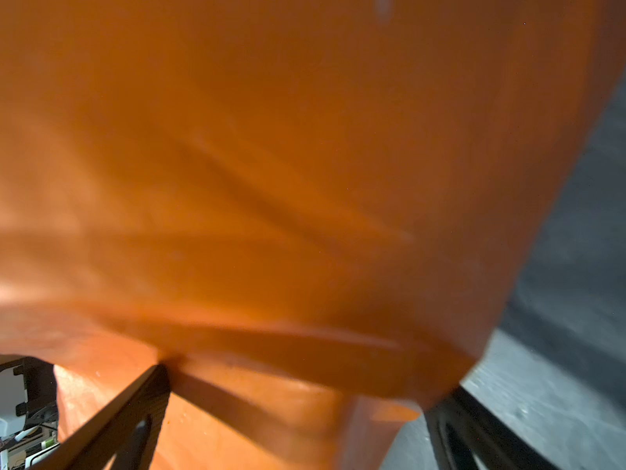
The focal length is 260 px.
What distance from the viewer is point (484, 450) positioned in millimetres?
69

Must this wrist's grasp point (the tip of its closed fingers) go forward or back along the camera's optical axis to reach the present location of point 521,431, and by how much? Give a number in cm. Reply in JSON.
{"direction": "forward", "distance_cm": 1.9}

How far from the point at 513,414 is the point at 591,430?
0.069 feet

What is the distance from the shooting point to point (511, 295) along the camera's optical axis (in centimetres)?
11.2

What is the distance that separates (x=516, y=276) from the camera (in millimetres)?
110

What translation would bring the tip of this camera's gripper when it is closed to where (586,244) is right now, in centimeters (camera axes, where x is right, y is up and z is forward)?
(10.1, 4.5, 0.2)

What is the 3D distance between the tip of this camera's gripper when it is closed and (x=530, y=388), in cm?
9.4

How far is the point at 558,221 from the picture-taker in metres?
0.101

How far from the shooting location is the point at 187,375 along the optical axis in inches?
3.55

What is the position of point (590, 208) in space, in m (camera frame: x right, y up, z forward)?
(0.093, 0.008, 0.096)

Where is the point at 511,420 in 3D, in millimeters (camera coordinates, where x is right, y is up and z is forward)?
(80, -70, 116)

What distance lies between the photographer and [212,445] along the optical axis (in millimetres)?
92

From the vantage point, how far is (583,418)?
0.336 ft

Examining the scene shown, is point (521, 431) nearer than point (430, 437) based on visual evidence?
No

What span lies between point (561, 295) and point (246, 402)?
11.6 cm

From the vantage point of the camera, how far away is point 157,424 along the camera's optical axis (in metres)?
0.086

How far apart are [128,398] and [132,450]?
17 millimetres

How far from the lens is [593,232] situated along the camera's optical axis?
96mm

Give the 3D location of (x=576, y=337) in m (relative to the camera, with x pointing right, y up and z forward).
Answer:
(0.092, -0.034, 0.101)

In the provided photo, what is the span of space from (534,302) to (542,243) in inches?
0.84

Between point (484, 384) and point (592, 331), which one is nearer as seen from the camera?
point (592, 331)

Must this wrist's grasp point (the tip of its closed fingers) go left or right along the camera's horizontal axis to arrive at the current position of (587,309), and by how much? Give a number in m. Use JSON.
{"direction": "right", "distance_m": 0.102}

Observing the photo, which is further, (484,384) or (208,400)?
(484,384)
